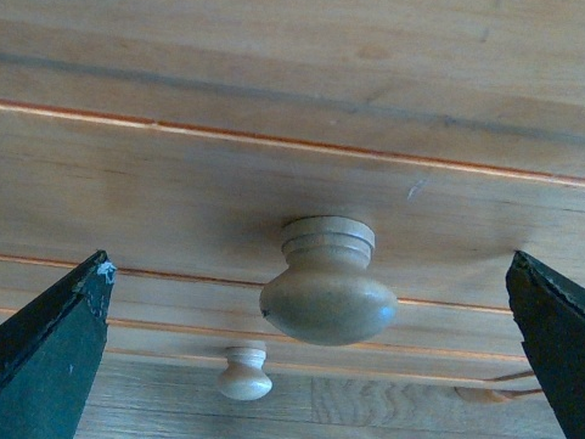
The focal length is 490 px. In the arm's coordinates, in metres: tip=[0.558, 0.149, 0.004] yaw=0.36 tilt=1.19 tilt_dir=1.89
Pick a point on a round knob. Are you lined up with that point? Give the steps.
Round knob: pixel (243, 381)
Where the gripper would land, going straight down: (300, 261)
Offset right in the image ≈ -0.001 m
Offset up in the image ≈ 0.007 m, ignoring height (the point only appears below the landing spot because of the viewpoint)
Image right, in the arm's axes = (cos(yaw), sin(yaw)) = (cos(0.36), sin(0.36)) = (0.936, 0.352)
Image up, in the arm's axes = (-sin(yaw), cos(yaw)) = (-0.352, 0.936)
Move = offset right · image right + offset up · image up = -0.001 · (0.936, 0.352) + 0.007 · (-0.352, 0.936) = (-0.003, 0.006) m
Target = tip + move = (0.558, 0.149) + (-0.003, 0.006) = (0.555, 0.155) m
Distance to move = √((-0.003)² + 0.006²) = 0.007 m
Lined up (within 0.02 m)? 0.007 < 0.02, so yes
